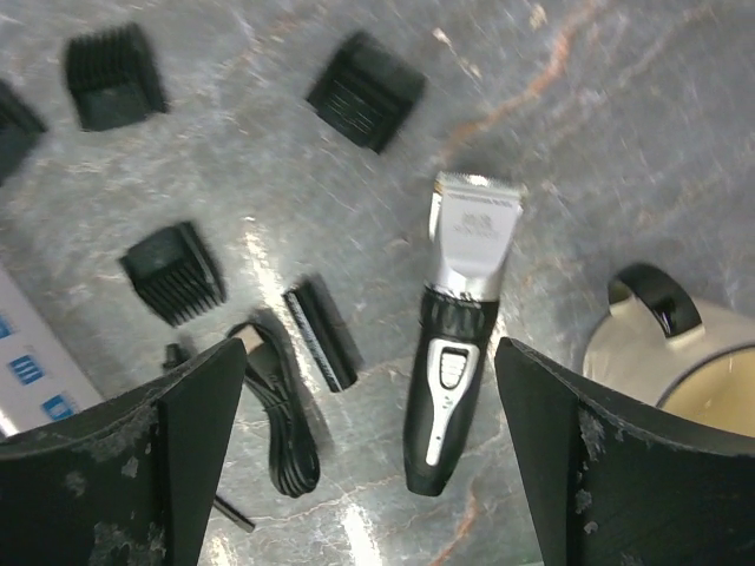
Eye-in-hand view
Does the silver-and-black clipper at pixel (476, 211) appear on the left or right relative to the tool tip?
Right.
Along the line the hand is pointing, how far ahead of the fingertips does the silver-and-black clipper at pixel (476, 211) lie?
3.6 in.
